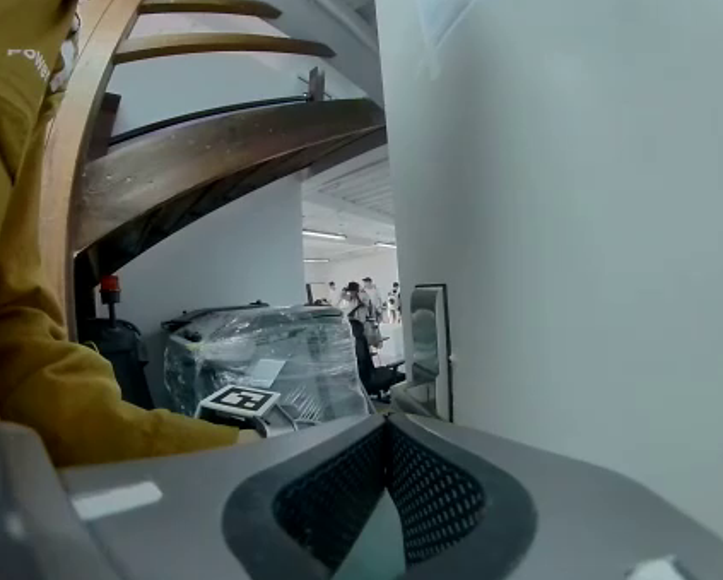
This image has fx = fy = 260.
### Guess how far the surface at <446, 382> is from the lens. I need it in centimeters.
25.2 cm

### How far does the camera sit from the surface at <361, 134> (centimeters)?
124.6 cm

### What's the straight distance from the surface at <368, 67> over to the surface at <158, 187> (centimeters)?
115.2 cm

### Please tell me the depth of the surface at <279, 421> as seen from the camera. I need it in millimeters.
235 mm

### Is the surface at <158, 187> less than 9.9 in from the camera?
Nope

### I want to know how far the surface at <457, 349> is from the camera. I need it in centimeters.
23.9 cm

